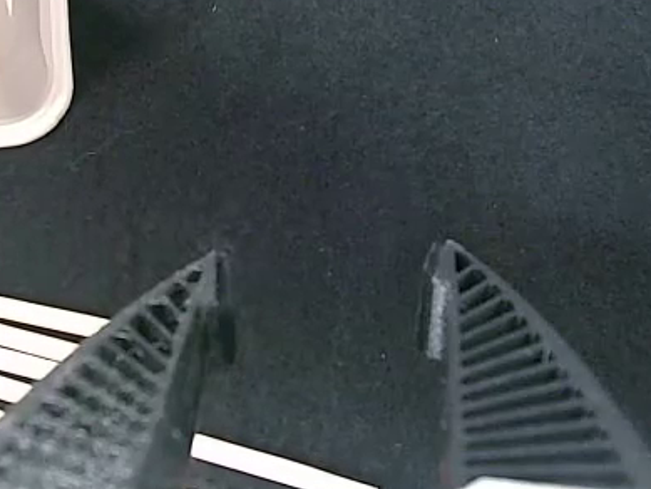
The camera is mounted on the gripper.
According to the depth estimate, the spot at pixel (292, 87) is 228 millimeters from the camera.
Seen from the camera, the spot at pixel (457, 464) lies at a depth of 94 millimeters.
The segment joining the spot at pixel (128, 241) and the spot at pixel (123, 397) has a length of 121 millimeters.
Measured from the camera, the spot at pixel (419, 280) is 211 millimeters away.
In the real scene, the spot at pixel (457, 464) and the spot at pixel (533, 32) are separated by 171 millimeters, point to point.
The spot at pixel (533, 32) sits 231 millimeters from the camera.
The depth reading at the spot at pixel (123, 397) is 100 millimeters.
